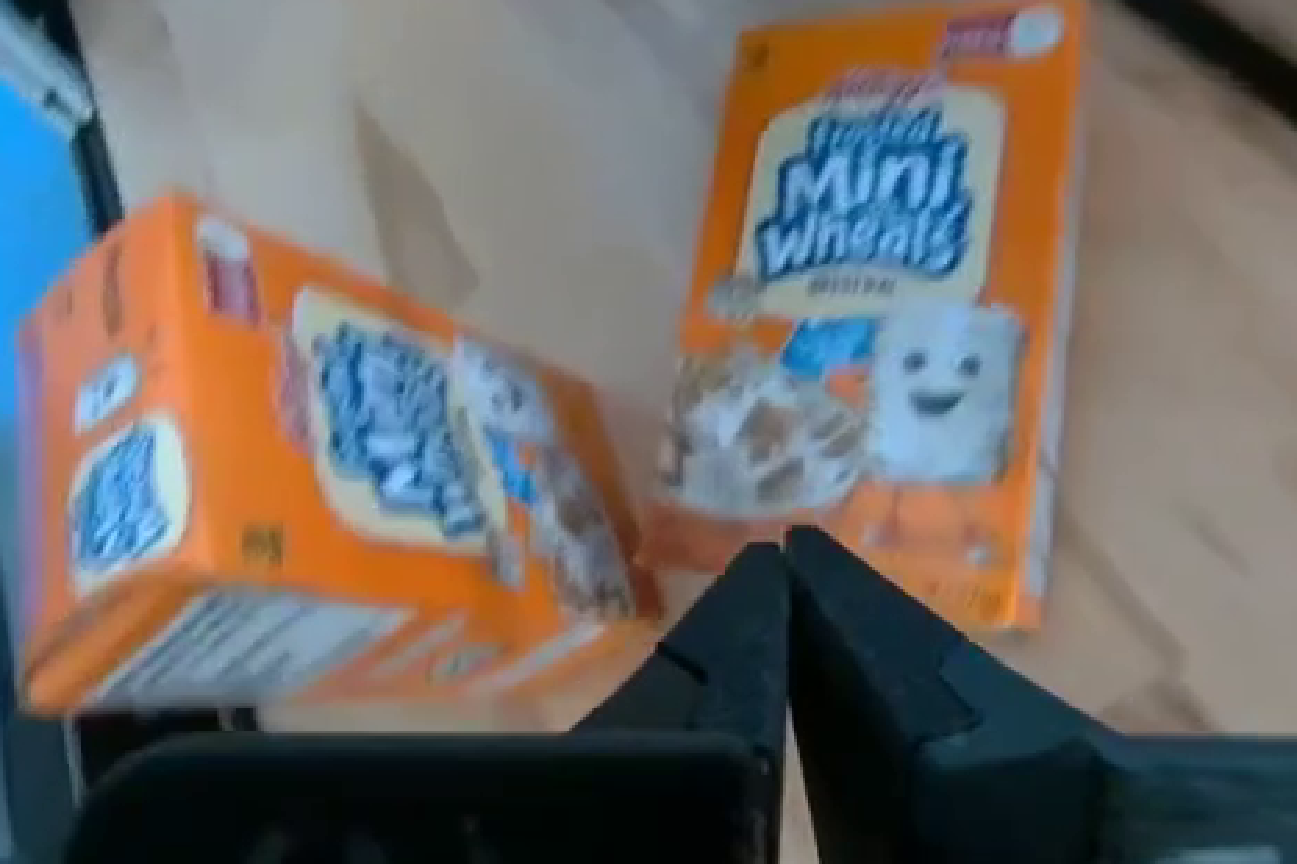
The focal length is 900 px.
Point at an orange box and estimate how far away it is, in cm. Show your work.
Pixel: (876, 326)
Edge pixels: (698, 259), (1067, 312)
Size in the image = √((1067 - 698)² + (312 - 259)²) = 373 px
Physical size ≈ 7.2 cm
Distance from the camera = focal length · physical size / size in the image = 900 · 7.2 / 373 = 17.4 cm
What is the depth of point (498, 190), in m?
0.28
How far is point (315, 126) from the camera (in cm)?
33.9
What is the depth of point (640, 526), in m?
0.23
